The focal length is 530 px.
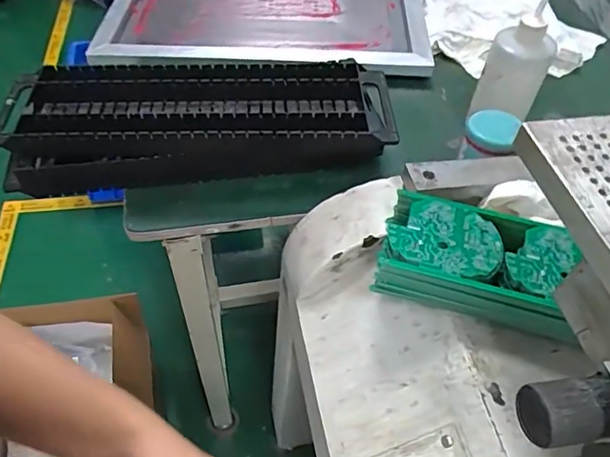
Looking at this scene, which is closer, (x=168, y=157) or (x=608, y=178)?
(x=608, y=178)

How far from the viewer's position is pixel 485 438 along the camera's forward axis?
0.433 metres

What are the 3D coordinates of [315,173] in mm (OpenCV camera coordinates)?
(13, -71, 690)

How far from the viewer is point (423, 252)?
0.481m

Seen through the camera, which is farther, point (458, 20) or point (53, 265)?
point (53, 265)

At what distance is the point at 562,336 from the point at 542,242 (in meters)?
0.085

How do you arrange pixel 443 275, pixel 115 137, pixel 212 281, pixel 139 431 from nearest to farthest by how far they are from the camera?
pixel 139 431 < pixel 443 275 < pixel 115 137 < pixel 212 281

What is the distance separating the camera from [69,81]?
660 mm

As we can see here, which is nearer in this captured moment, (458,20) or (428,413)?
(428,413)

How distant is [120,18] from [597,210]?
0.917 metres

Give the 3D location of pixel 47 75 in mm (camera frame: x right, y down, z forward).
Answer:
(-325, -192, 660)

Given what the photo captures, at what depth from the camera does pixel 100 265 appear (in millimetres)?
1494

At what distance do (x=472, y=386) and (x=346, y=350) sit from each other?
0.487 feet

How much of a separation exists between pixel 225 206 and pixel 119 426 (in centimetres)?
35.0

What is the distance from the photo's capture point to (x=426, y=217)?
1.666 feet

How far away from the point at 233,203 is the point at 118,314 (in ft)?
1.672

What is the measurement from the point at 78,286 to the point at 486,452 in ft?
4.482

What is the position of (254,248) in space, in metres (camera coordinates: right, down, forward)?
(-0.183, 0.071, 1.893)

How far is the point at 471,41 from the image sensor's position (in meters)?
0.871

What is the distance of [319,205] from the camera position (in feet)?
2.080

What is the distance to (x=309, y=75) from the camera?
0.672 metres

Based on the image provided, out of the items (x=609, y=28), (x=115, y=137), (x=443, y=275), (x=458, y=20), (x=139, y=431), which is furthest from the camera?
(x=609, y=28)

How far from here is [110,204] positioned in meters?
1.631
